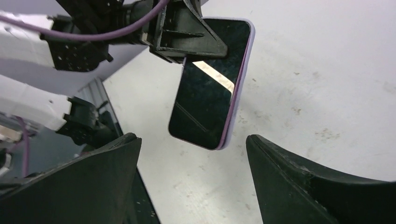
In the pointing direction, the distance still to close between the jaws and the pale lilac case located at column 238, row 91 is 0.073m.
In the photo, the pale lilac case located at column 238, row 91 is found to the right of the gripper.
